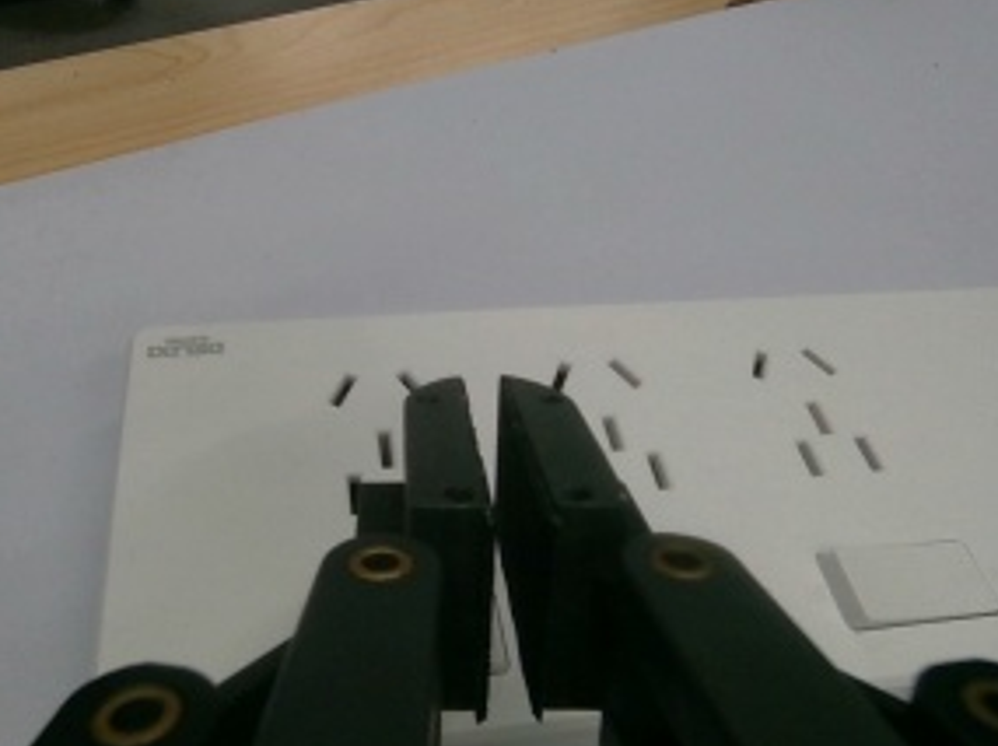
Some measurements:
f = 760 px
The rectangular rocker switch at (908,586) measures 0.014m across.
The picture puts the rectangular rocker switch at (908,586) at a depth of 0.130m.
